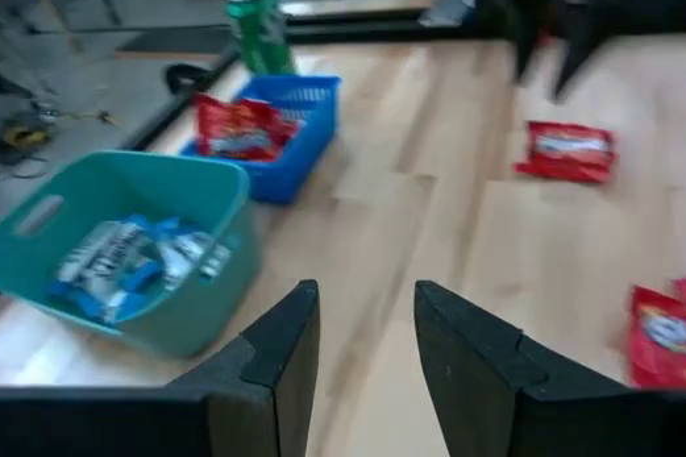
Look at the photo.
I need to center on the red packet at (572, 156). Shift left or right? The red packet at (572, 156)? right.
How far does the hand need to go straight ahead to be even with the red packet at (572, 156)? Still 25.9 cm.
